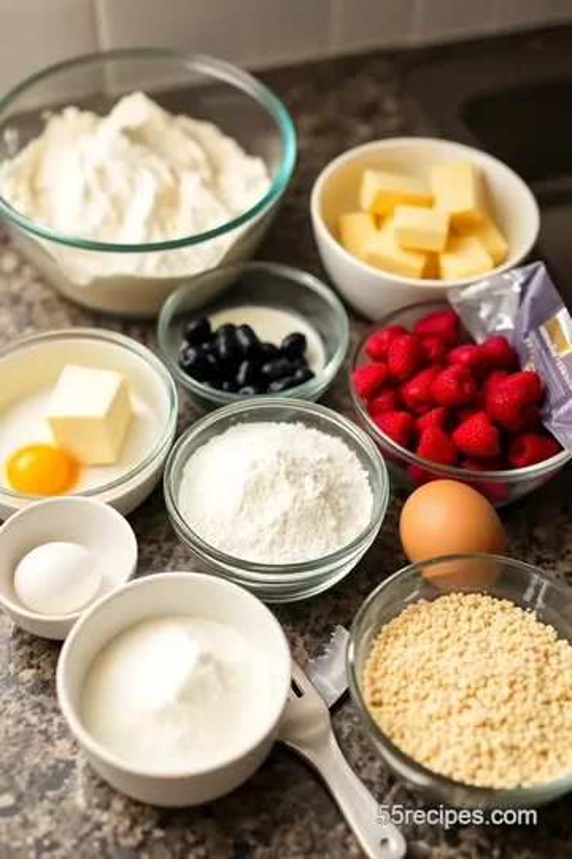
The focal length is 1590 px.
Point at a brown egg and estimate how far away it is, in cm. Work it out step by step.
Location: (452, 533)
Opposite edges: (415, 492), (493, 581)
Span in pixels = √((493 - 415)² + (581 - 492)²) = 118 px
Actual span ≈ 5.5 cm
Depth = focal length · actual span / span in pixels = 1590 · 5.5 / 118 = 74.1 cm
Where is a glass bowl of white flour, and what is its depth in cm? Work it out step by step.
Location: (277, 495)
Opposite edges: (164, 479), (385, 513)
Span in pixels = √((385 - 164)² + (513 - 479)²) = 224 px
Actual span ≈ 10.7 cm
Depth = focal length · actual span / span in pixels = 1590 · 10.7 / 224 = 76.0 cm
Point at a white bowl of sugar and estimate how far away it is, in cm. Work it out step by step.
Location: (175, 687)
Opposite edges: (107, 780), (245, 590)
Span in pixels = √((245 - 107)² + (780 - 590)²) = 235 px
Actual span ≈ 10.1 cm
Depth = focal length · actual span / span in pixels = 1590 · 10.1 / 235 = 68.3 cm
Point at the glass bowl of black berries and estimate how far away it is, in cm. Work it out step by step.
Location: (253, 334)
Opposite edges: (159, 339), (347, 330)
Span in pixels = √((347 - 159)² + (339 - 330)²) = 188 px
Actual span ≈ 10.2 cm
Depth = focal length · actual span / span in pixels = 1590 · 10.2 / 188 = 86.3 cm
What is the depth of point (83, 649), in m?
0.688
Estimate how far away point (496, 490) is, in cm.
77.3
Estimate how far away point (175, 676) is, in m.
0.676
